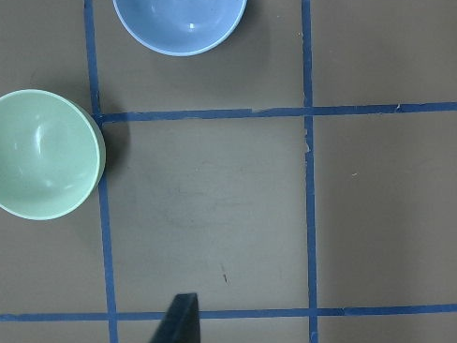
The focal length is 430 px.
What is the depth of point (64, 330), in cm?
52.1
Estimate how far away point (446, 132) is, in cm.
48.8
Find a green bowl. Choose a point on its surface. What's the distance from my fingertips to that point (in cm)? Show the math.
Where the fingertips would meet: pixel (328, 301), depth ≈ 16.0 cm
Green bowl: pixel (47, 142), depth ≈ 48.5 cm
Ahead = object depth − fingertip depth = 48.5 − 16.0 = 32.5 cm
Right of the fingertips ≈ -28.9 cm
Down from the fingertips ≈ -6.0 cm
Distance = √(ahead² + right² + down²) = √(32.5² + (-28.9)² + (-6.0)²) = 43.9 cm
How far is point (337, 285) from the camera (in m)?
0.51
